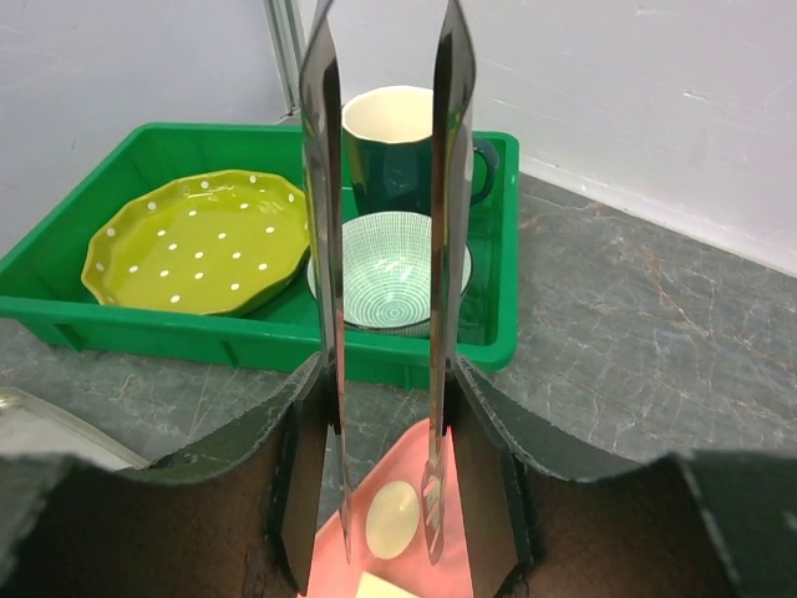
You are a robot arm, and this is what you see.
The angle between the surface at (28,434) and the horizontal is 1°.
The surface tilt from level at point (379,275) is 33°.
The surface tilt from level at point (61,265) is 81°.
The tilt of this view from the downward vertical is 42°.
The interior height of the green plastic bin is 60 mm.
